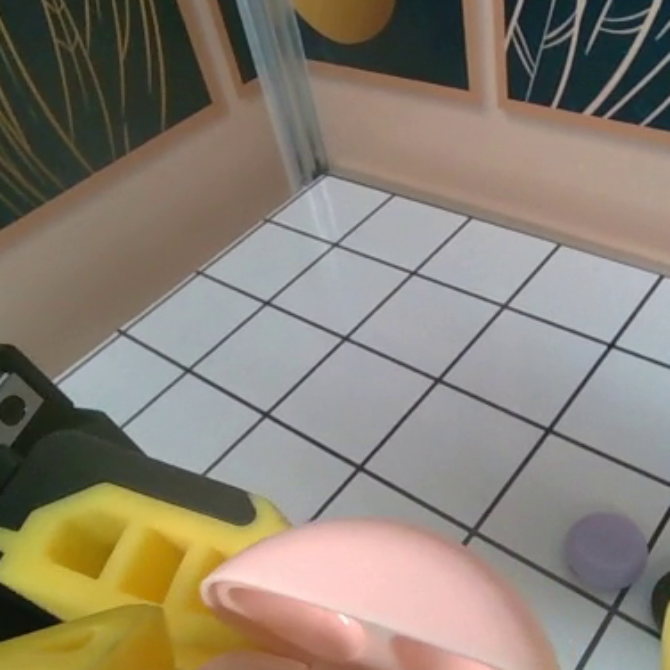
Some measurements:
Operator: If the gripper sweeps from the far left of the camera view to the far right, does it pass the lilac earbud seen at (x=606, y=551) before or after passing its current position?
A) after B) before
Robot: A
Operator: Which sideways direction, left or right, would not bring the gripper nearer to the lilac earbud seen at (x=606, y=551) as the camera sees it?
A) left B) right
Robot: A
